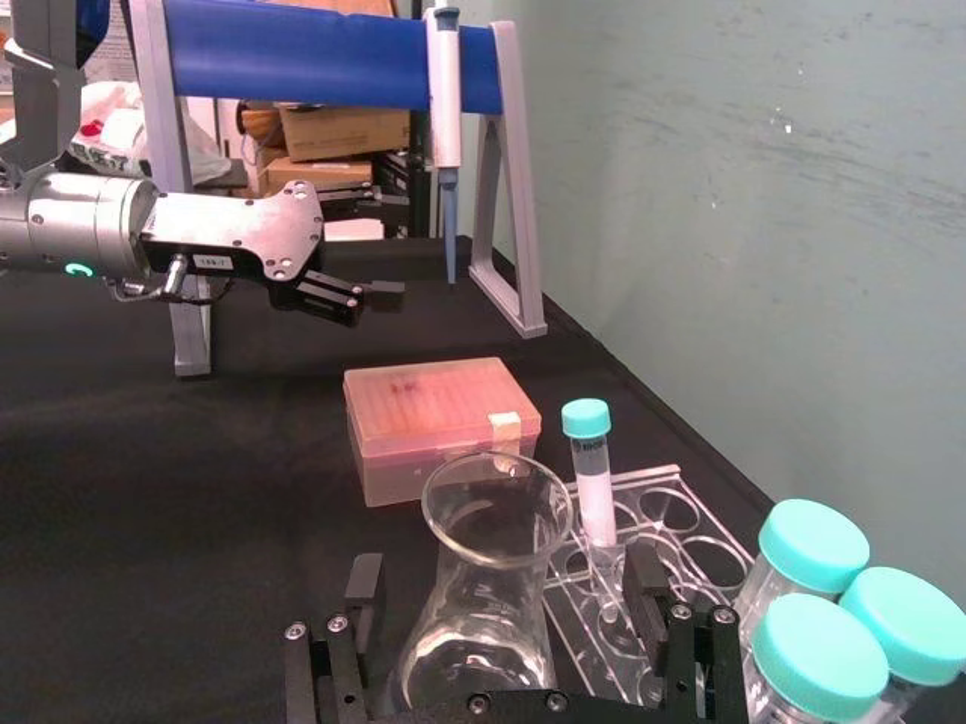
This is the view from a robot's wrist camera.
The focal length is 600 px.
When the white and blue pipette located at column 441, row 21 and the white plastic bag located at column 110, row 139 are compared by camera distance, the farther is the white plastic bag.
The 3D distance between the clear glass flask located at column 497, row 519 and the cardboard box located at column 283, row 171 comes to 178.5 centimetres.
